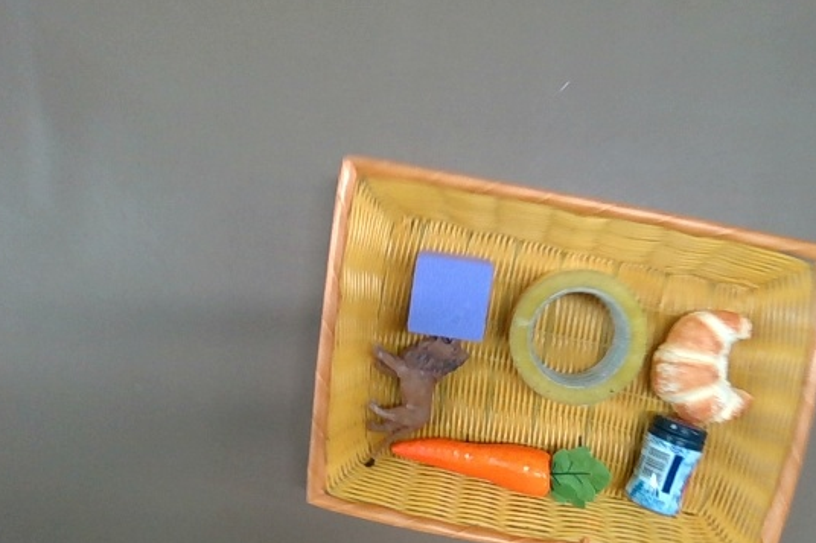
At the same distance, could all of the yellow wicker tray located at (684, 265) be captured in a frame sized to just contain the tape? no
If objects in the photo were listed from top to bottom, which of the purple cube located at (449, 286) or the tape would come earlier? the purple cube
When pixel columns are numbered from the left, which object has the smaller column index, the purple cube located at (449, 286) or the tape? the purple cube
If the aim is to nudge the tape so it ends up further from the purple cube located at (449, 286), should the gripper contact the tape on its right or left side from the camera's perspective? left
Which would more easily pass through a narrow gap, the yellow wicker tray located at (684, 265) or the tape? the tape
